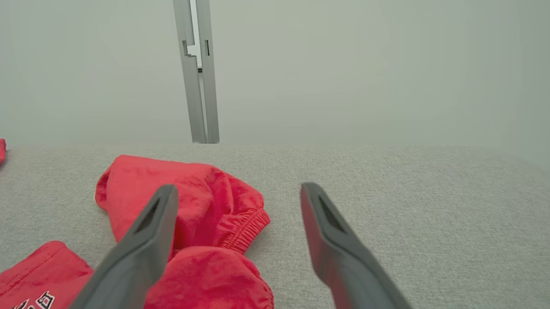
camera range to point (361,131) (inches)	31.8
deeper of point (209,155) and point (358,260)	point (209,155)
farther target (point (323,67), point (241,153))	point (323,67)
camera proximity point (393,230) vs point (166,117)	point (393,230)
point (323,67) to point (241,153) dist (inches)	15.0
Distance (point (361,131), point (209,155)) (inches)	18.7
